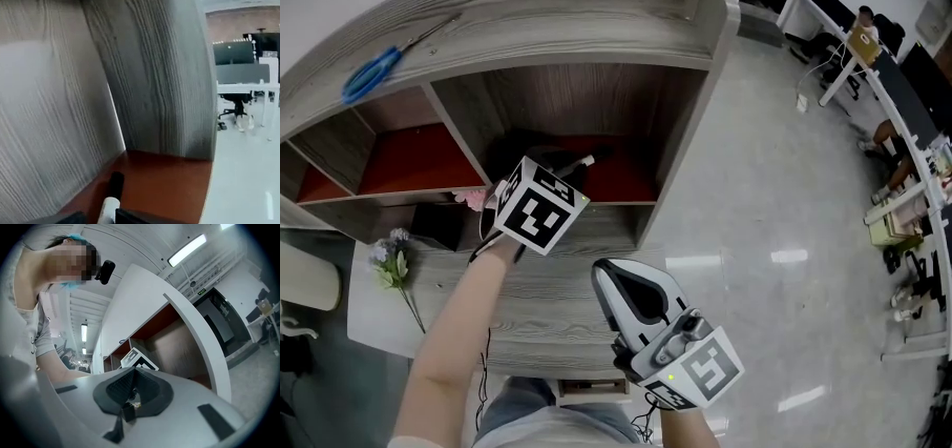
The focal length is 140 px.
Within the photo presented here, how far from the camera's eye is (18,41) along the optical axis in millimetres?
97

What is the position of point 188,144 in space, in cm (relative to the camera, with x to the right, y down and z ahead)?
(6.2, 3.7, 17.1)

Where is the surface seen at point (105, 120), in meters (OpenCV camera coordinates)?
(-0.048, 0.011, 0.192)

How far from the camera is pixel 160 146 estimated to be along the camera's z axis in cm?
19.0

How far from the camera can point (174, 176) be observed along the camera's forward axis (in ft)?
0.47

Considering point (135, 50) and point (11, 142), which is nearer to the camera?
point (11, 142)

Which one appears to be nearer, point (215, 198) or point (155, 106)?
point (155, 106)

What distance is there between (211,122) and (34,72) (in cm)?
19.0

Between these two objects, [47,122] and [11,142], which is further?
[47,122]

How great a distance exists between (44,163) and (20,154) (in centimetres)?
2.7

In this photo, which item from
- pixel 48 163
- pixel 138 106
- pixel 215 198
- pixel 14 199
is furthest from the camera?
pixel 215 198

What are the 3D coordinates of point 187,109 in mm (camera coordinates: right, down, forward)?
(53, -4, 161)

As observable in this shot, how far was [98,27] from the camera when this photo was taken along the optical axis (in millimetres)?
171

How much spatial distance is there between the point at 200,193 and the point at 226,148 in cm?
210.1

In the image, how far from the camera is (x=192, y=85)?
151 mm

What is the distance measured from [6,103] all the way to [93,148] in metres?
0.12

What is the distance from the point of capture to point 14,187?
7.6 cm

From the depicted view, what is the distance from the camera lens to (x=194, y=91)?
15.2cm

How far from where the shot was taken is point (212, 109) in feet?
0.49

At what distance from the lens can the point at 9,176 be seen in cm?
7.5

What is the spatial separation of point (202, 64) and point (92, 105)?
13.3 centimetres

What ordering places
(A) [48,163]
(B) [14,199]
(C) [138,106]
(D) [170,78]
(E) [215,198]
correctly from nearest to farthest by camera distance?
(B) [14,199] < (A) [48,163] < (D) [170,78] < (C) [138,106] < (E) [215,198]

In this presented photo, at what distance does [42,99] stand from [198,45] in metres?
0.16
